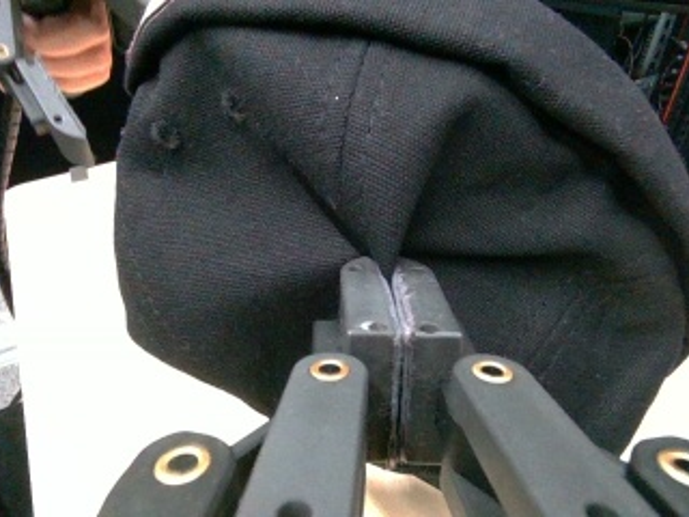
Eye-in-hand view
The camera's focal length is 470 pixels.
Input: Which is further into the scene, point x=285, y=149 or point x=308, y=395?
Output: Point x=285, y=149, it's more distant.
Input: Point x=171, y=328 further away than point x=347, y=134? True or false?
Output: true
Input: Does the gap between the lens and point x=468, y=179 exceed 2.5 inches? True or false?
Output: true
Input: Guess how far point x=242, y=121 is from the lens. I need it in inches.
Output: Point x=242, y=121 sits about 4.3 inches away.
